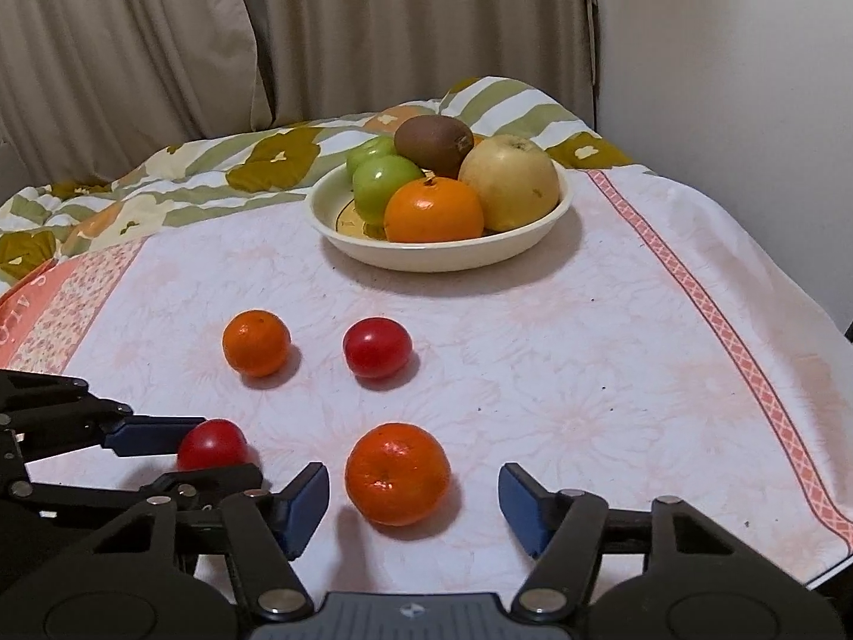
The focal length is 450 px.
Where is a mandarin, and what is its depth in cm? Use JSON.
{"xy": [398, 469], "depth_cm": 15.6}
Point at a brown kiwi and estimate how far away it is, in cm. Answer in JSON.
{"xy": [438, 143], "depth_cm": 27.9}
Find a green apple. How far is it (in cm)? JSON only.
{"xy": [375, 181], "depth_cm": 28.9}
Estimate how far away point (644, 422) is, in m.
0.188
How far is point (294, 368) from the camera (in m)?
0.238
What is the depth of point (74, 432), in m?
0.142
